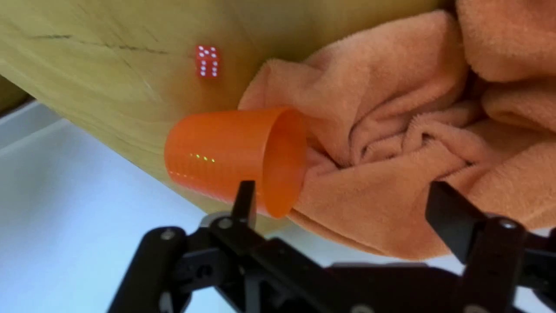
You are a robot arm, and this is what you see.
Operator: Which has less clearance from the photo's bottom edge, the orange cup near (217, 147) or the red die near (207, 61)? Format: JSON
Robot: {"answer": "the orange cup"}
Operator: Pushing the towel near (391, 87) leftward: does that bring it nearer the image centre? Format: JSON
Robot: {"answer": "yes"}
